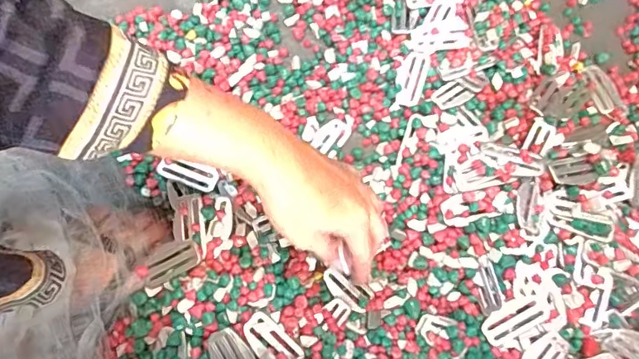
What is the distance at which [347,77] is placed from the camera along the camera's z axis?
0.516 metres

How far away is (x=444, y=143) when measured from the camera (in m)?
0.479

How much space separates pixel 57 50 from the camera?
0.260 m

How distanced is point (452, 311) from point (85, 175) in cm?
36.6

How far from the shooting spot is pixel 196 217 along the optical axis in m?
0.439

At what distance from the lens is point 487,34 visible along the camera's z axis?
19.94 inches

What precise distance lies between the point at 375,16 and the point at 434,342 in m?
0.340

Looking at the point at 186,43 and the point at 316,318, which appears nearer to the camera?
the point at 316,318

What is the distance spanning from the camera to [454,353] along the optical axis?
1.470 ft

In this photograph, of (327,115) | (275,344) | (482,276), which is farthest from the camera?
(327,115)

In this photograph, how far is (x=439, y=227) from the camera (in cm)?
46.6

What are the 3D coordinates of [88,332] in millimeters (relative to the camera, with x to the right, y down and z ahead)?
(-183, 121, 389)

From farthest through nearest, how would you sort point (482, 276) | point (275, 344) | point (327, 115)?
1. point (327, 115)
2. point (482, 276)
3. point (275, 344)

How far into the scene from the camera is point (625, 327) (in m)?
0.448

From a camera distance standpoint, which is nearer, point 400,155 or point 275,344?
point 275,344

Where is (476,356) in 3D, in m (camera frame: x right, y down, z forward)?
(0.143, 0.161, 0.448)

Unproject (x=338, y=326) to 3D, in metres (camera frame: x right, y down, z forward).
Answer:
(0.017, 0.133, 0.445)

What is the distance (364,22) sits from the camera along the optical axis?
533mm

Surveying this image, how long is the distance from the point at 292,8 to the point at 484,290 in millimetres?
350

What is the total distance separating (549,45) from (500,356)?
322mm

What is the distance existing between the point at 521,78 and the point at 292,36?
0.792ft

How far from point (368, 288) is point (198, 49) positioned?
298mm

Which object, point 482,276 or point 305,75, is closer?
point 482,276
